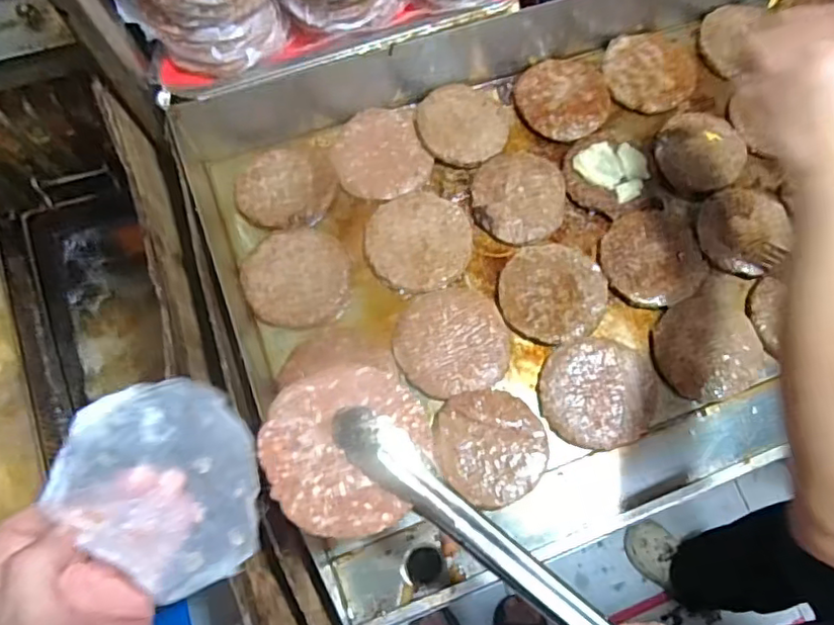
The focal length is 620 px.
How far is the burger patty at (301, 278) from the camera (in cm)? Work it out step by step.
Endpoints: (240, 278), (350, 278)
True size ≈ 10.1 cm
Size in the image = 350 - 240 = 110 px
Depth = focal length × true size / size in the image = 620 × 10.1 / 110 = 56.9 cm
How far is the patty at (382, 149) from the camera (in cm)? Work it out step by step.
Endpoints: (330, 159), (433, 159)
True size ≈ 10.2 cm
Size in the image = 433 - 330 = 103 px
Depth = focal length × true size / size in the image = 620 × 10.2 / 103 = 61.4 cm
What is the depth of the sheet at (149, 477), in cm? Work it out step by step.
Endpoints: (159, 381), (159, 605)
True size ≈ 12.3 cm
Size in the image = 605 - 381 = 224 px
Depth = focal length × true size / size in the image = 620 × 12.3 / 224 = 34.0 cm
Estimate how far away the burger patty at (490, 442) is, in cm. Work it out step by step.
Endpoints: (490, 388), (490, 510)
True size ≈ 10.5 cm
Size in the image = 510 - 388 = 122 px
Depth = focal length × true size / size in the image = 620 × 10.5 / 122 = 53.4 cm
